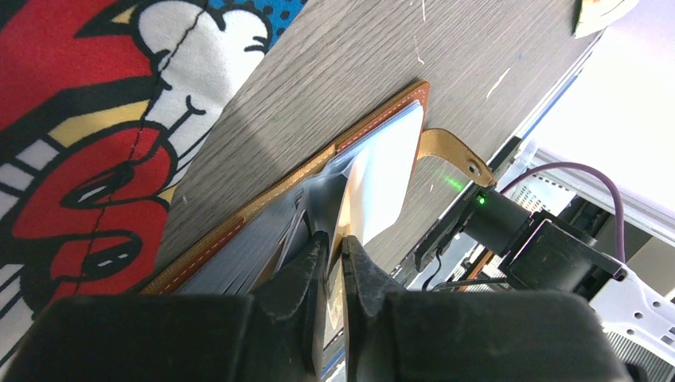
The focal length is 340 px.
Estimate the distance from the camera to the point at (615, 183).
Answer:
Its depth is about 24.5 inches.
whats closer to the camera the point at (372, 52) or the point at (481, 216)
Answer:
The point at (372, 52) sits closer.
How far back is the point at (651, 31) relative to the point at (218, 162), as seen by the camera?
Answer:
Just about 13.1 inches.
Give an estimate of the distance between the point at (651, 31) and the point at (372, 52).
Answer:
Close to 20.4 inches.
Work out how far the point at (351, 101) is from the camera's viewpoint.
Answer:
It's 4.9 inches away.
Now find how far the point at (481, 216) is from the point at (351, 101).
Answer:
They're about 12.2 inches apart.
